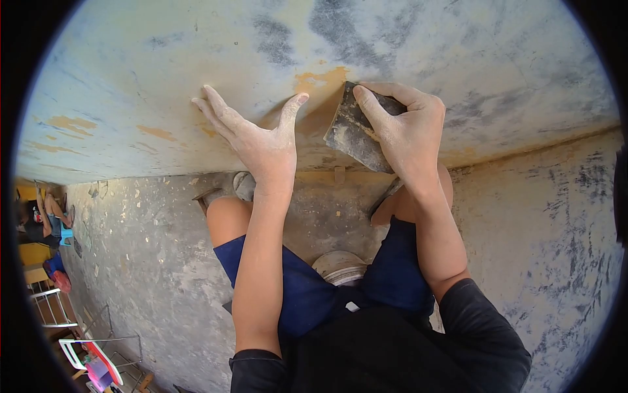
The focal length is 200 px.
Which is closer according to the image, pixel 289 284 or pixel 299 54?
pixel 299 54

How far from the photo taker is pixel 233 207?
331mm

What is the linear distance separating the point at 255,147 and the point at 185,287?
1021 millimetres

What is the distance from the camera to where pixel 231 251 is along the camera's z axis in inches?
12.33

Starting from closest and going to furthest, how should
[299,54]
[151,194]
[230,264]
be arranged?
[299,54]
[230,264]
[151,194]

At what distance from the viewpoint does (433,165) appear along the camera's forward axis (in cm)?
18.9

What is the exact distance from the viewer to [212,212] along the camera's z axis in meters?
0.33

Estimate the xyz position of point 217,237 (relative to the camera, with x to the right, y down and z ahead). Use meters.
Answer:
(-0.184, 0.072, 0.316)

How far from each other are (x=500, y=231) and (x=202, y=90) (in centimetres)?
82.1

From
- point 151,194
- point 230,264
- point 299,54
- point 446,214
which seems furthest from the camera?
point 151,194

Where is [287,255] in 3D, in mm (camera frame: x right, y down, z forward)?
(-70, 118, 394)

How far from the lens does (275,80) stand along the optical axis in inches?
8.27

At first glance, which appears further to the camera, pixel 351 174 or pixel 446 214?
pixel 351 174

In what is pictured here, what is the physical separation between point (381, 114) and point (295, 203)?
0.70 meters

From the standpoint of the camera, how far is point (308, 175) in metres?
0.84

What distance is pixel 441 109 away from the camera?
0.16 m

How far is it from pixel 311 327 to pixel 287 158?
1.039 feet

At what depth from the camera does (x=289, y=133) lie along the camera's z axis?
0.26 metres

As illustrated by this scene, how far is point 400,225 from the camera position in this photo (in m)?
0.42

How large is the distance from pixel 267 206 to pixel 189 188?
2.636ft

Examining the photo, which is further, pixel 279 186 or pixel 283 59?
pixel 279 186

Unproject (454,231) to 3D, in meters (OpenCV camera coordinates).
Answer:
(0.198, 0.052, 0.253)

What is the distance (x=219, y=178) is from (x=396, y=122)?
84.9 cm
